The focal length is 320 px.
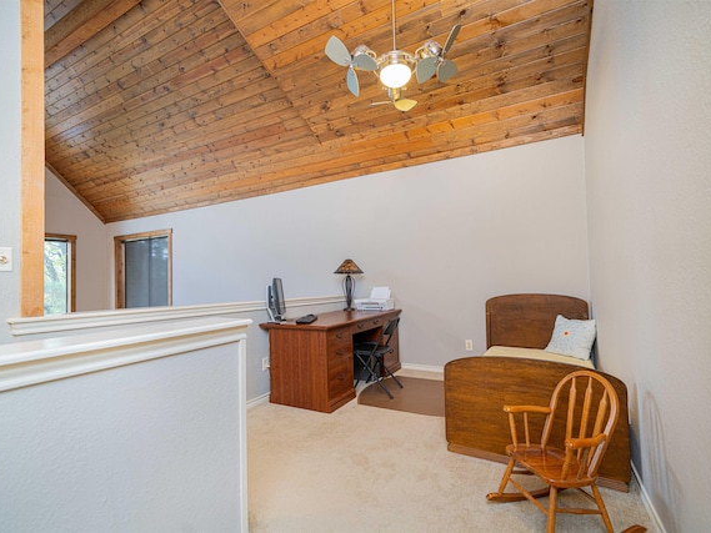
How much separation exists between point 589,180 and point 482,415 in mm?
2336

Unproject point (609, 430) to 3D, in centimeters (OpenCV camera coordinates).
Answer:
(98, 63, 122)

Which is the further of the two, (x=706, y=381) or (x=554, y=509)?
(x=554, y=509)

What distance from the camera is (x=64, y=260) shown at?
20.2 ft

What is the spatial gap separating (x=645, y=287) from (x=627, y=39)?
46.1 inches

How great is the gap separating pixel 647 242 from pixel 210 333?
72.0 inches

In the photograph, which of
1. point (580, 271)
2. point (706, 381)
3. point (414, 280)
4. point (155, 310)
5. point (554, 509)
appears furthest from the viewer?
point (414, 280)

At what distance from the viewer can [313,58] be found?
10.2ft

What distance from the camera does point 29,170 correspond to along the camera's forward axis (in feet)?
5.49

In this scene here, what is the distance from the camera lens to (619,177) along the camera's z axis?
5.77ft

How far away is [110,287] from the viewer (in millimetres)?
6625

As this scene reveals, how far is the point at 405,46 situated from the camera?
9.31ft

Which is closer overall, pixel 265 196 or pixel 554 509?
pixel 554 509

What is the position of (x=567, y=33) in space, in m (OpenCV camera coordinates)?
(1.67, -1.83, 2.48)

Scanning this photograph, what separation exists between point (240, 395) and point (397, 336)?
2879 mm

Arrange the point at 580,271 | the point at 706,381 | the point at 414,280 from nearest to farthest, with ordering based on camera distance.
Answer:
the point at 706,381, the point at 580,271, the point at 414,280

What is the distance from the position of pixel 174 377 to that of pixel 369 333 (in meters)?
2.90

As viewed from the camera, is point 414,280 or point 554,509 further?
point 414,280

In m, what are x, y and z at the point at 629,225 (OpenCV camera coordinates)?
(1.41, -0.21, 1.62)

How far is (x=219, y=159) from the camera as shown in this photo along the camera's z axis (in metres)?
4.70

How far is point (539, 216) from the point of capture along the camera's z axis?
3292mm

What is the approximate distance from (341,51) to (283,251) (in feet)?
10.9

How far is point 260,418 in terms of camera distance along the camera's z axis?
2.62m
